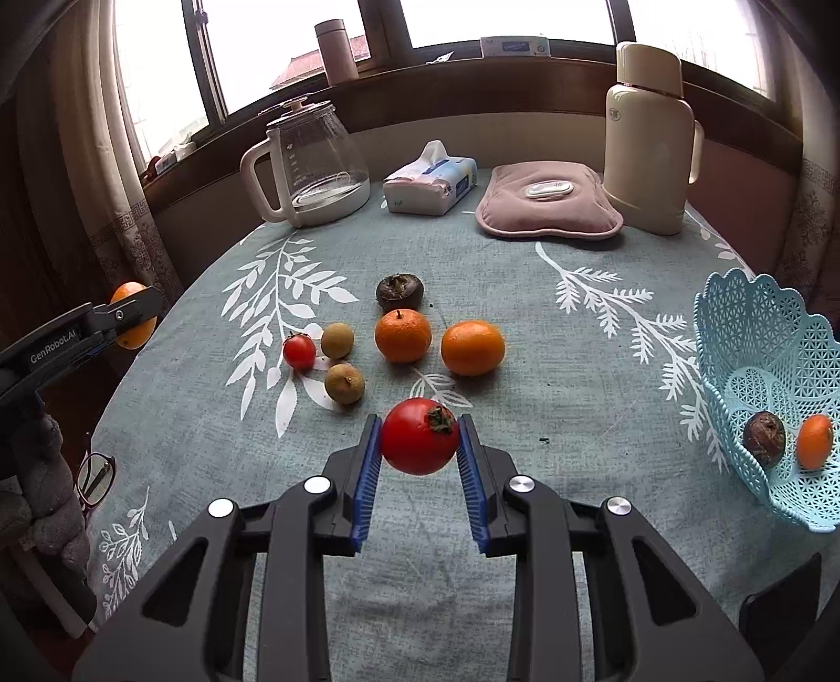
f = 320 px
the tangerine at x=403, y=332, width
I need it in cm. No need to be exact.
Around 4 cm, I'd say.
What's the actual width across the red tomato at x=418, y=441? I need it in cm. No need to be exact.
I'd put it at 3 cm.
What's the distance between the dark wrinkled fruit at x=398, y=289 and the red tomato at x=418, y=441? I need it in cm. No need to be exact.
Around 18 cm.
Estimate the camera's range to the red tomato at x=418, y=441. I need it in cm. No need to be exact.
It's 10 cm away.
